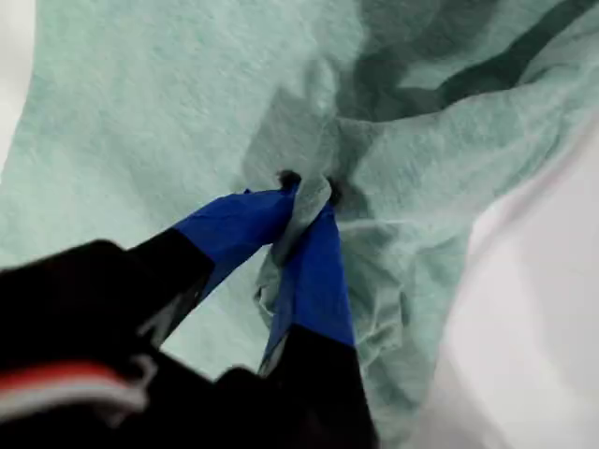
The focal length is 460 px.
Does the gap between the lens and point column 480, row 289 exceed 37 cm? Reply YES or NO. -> NO
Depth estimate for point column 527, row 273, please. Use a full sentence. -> Measured from the camera, point column 527, row 273 is 17.8 cm away.
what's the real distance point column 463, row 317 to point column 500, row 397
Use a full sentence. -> The direct distance between point column 463, row 317 and point column 500, row 397 works out to 3.9 cm.
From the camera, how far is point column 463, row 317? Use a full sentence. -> From the lens, point column 463, row 317 is about 19.3 cm away.
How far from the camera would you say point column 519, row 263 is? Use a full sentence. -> From the viewpoint of this photo, point column 519, row 263 is 17.8 cm away.
